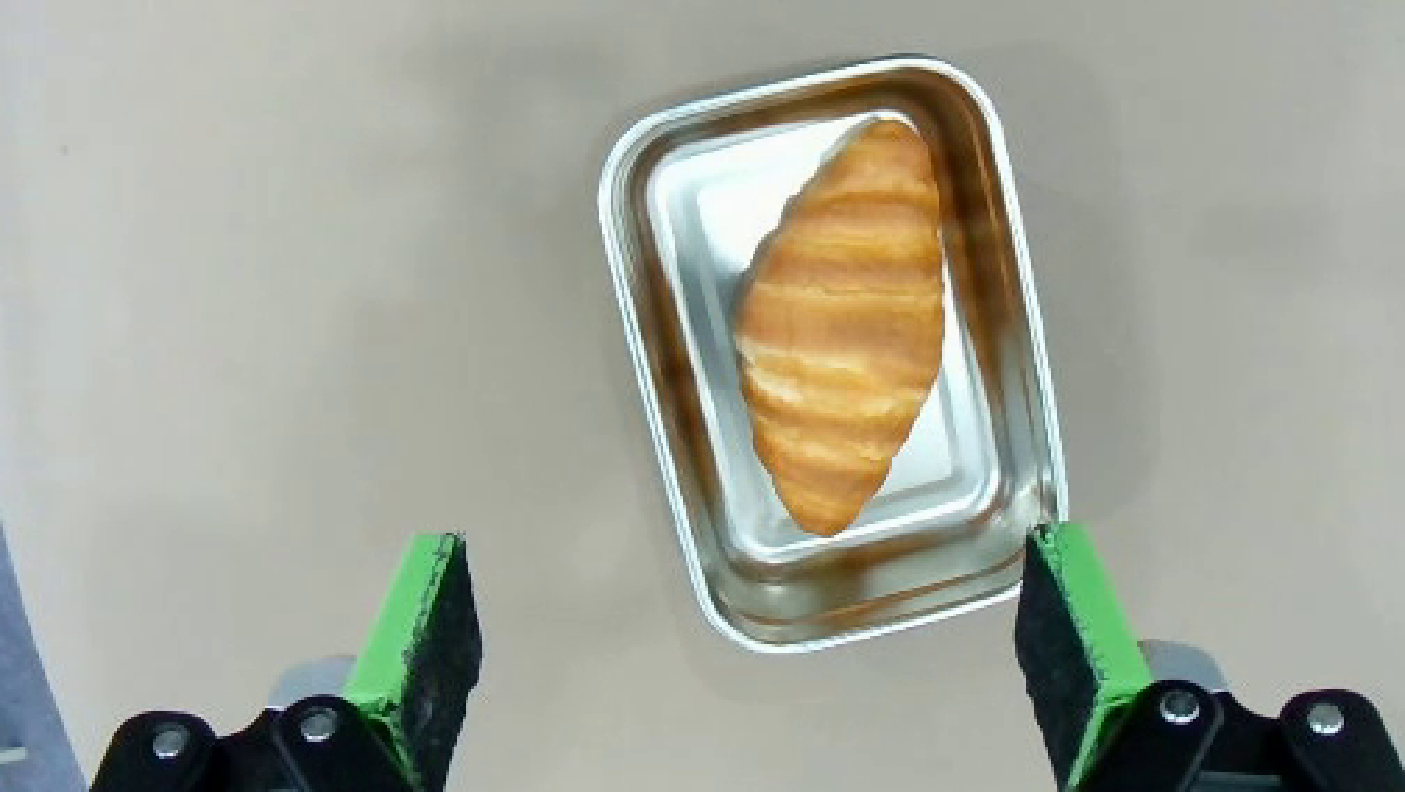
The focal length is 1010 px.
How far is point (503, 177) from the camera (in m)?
0.356
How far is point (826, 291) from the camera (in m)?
0.322
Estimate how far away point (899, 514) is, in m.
0.373
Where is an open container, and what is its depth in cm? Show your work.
Pixel: (971, 550)
Opposite edges: (779, 82), (902, 629)
Size in the image = sqrt((902 - 779)^2 + (629 - 82)^2) = 561 px
Real size: about 20.4 cm
Depth = focal length * real size / size in the image = 1010 * 20.4 / 561 = 36.7 cm
